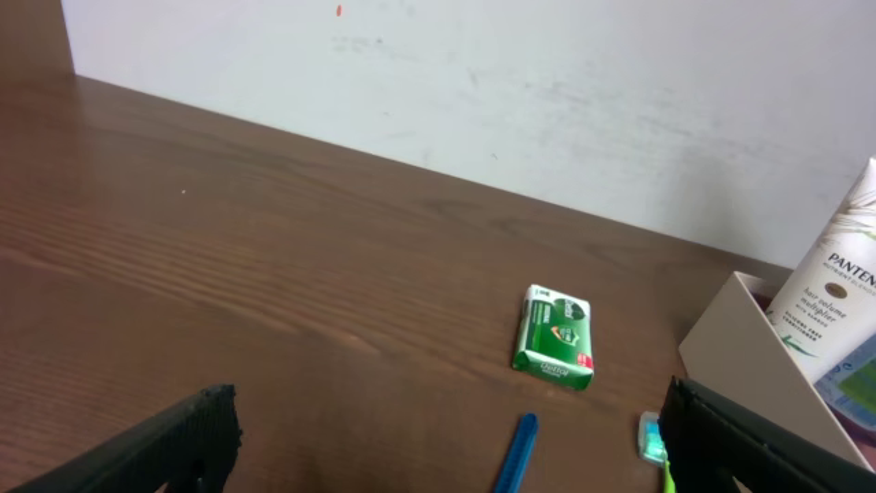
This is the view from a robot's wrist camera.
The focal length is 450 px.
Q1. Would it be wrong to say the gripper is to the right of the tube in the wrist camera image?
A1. Yes.

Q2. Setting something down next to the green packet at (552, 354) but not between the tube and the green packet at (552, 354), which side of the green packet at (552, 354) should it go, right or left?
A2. Left.

